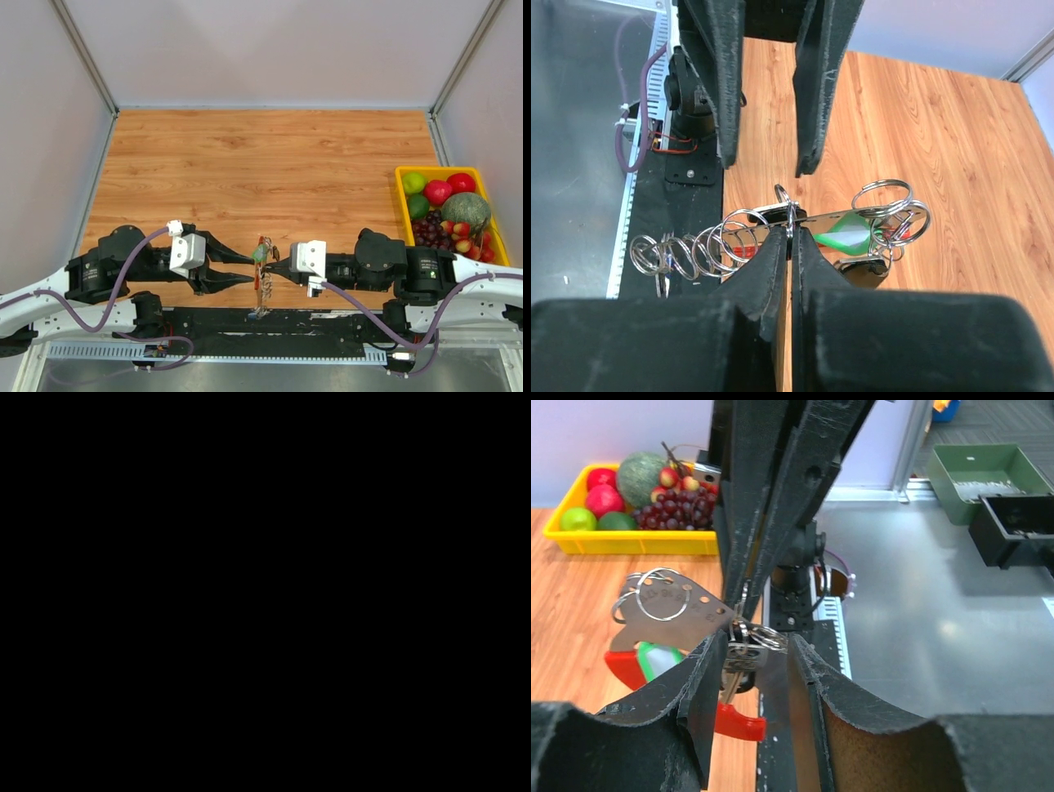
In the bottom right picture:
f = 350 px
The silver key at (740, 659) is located 3 centimeters from the end effector's fingertips.
